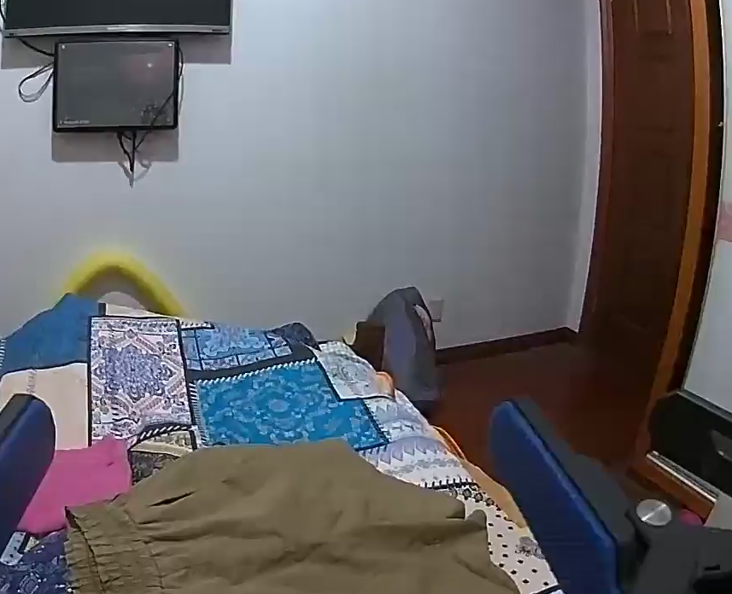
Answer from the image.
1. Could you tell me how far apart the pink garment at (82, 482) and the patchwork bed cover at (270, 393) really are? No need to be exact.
about 33 centimetres
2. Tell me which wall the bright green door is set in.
The door is brown, not green; it's on the right
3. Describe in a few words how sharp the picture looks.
Somewhat soft, lacking fine detail
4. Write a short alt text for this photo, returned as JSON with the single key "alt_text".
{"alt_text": "A bedroom seen from a gripper's camera, with clothing laid on a patterned bed and screens mounted on a pale wall."}
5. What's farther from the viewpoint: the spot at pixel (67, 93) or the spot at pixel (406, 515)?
the spot at pixel (67, 93)
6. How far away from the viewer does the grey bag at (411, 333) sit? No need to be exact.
about 188 centimetres
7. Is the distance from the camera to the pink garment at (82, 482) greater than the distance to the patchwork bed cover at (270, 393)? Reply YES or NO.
NO
